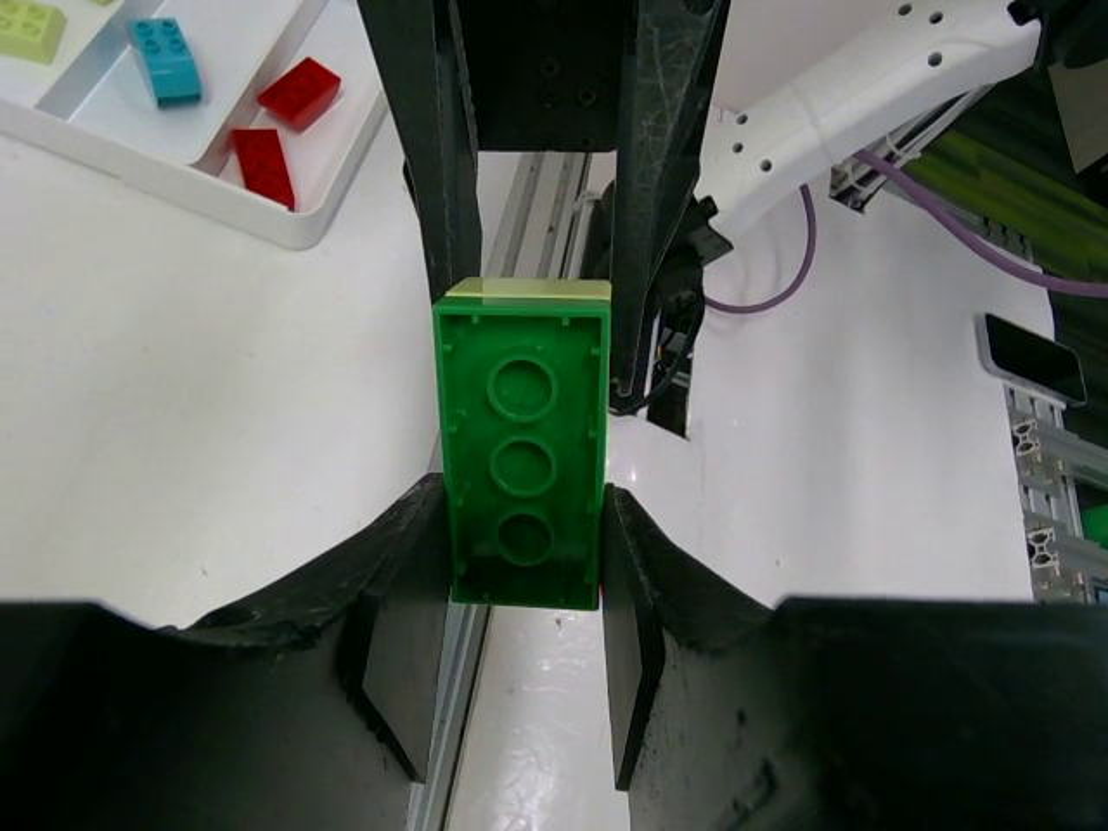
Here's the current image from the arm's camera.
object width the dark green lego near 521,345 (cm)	3
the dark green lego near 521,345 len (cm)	7
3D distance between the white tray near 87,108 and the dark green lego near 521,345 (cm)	52
